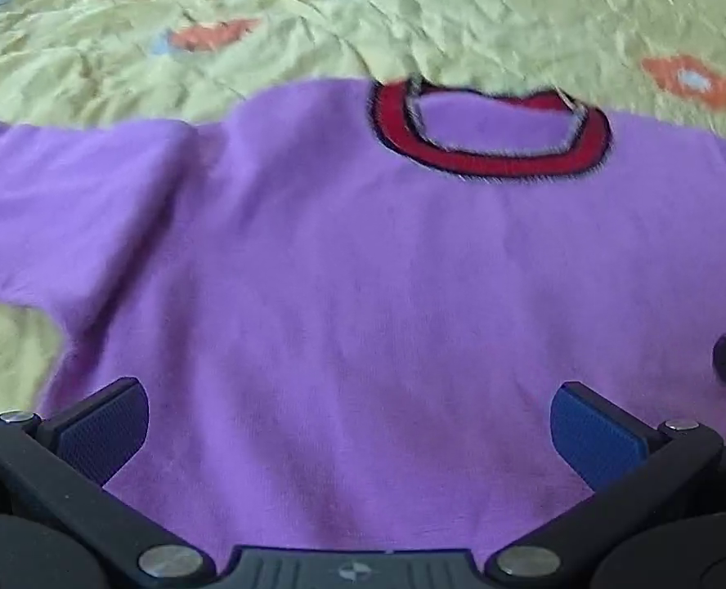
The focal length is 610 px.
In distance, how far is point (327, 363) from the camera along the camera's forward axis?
26.4cm

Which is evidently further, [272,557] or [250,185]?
[250,185]

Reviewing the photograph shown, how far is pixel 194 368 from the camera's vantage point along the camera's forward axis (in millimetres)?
259

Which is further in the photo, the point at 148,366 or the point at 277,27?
the point at 277,27

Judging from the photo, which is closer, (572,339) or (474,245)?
(572,339)

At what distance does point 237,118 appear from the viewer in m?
0.373

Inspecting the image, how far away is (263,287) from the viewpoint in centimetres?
29.2

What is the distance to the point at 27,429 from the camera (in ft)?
0.313

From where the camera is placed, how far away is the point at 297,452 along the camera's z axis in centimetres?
23.5

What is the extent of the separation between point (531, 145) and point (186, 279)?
234 mm

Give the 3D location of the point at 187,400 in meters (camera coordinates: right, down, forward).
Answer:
(-0.074, 0.046, 0.248)

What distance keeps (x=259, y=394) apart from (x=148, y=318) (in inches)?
2.60

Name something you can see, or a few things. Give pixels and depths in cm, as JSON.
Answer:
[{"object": "small purple sweater", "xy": [344, 283], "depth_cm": 29.6}, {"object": "yellow flowered bedspread", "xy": [441, 14], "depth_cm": 53.6}]

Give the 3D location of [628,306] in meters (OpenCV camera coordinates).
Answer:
(0.133, 0.008, 0.287)

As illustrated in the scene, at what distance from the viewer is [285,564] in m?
0.063

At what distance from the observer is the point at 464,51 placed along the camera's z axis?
47.7 cm

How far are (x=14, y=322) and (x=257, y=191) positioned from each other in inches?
5.90

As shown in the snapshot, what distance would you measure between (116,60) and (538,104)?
1.113ft
